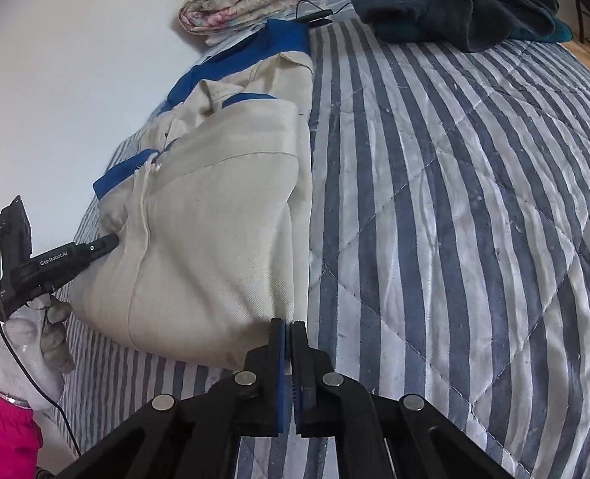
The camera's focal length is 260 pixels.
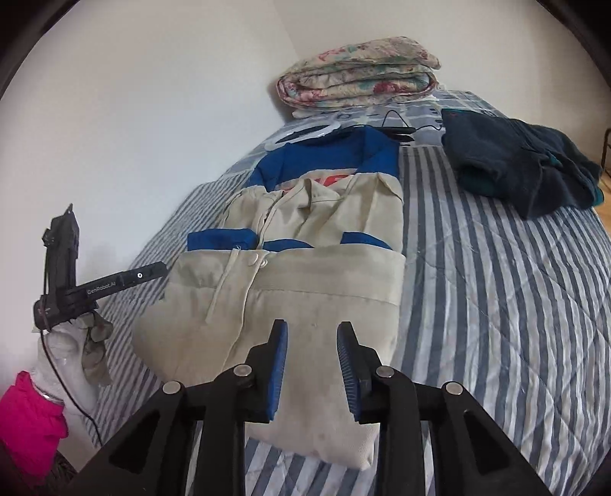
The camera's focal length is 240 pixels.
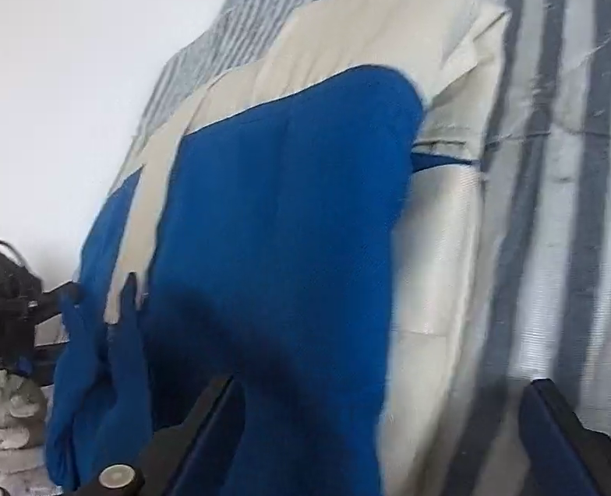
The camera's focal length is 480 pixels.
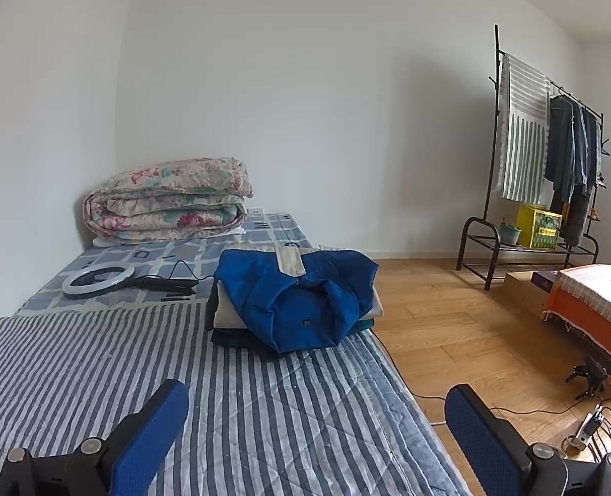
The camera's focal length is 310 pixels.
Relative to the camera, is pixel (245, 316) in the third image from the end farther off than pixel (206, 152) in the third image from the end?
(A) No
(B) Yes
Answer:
A
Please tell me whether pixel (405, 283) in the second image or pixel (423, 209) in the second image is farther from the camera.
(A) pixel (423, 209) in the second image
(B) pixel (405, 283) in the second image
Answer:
A
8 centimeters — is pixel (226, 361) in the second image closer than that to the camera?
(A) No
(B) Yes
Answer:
A
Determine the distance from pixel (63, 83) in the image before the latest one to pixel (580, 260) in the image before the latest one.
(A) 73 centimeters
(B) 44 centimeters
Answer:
A
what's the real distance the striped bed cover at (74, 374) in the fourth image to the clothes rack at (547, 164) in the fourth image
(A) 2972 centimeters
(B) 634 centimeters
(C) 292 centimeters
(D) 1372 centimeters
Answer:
C
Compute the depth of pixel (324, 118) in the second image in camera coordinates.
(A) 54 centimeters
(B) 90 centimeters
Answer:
B
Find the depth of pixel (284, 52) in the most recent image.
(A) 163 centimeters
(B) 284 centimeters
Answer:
A
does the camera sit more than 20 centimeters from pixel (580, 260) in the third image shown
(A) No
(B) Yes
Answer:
A
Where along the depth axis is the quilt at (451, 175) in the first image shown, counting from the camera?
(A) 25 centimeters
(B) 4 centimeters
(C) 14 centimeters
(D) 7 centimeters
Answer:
C
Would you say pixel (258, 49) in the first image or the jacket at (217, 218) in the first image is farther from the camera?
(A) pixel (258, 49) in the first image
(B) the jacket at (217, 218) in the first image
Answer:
A
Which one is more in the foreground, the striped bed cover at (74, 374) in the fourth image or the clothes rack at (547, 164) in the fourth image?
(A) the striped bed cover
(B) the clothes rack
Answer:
A
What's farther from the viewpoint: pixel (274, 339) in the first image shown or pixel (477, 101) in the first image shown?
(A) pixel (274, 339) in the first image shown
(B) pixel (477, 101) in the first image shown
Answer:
B
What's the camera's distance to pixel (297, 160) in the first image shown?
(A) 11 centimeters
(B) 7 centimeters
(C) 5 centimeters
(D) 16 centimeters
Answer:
D
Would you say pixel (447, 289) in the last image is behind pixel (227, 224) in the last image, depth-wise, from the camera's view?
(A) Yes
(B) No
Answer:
A
